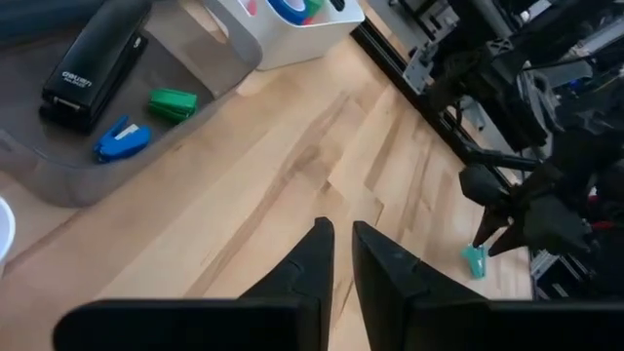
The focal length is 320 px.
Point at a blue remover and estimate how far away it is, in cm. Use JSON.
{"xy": [122, 141], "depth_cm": 25.2}
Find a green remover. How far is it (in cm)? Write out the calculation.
Position in the image: (173, 101)
Edges: (149, 102), (196, 109)
Size in pixels = √((196 − 149)² + (109 − 102)²) = 48 px
True size ≈ 4.2 cm
Depth = focal length × true size ÷ size in pixels = 320 × 4.2 ÷ 48 = 28.0 cm
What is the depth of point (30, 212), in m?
0.212
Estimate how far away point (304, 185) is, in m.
0.378
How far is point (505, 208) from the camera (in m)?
0.419
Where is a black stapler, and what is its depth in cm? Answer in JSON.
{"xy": [93, 68], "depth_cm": 23.8}
